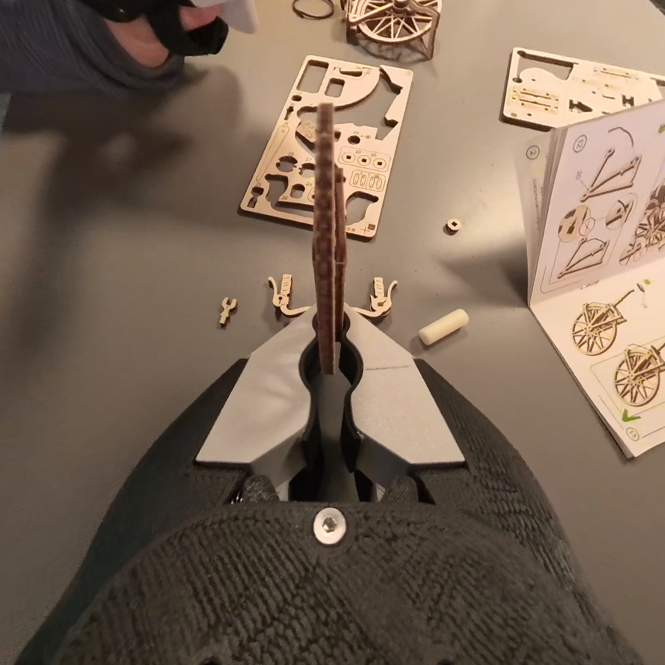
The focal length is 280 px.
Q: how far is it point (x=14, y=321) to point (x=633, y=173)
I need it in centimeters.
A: Close to 33.5 cm.
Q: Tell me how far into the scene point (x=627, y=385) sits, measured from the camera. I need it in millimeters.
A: Roughly 151 mm.
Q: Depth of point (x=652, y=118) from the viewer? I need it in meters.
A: Looks like 0.124 m.
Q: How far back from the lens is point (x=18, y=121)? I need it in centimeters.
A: Around 20.8 cm.
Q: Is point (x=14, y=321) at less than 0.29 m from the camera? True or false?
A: true
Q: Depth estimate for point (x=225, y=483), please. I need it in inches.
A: 2.4 in from the camera.
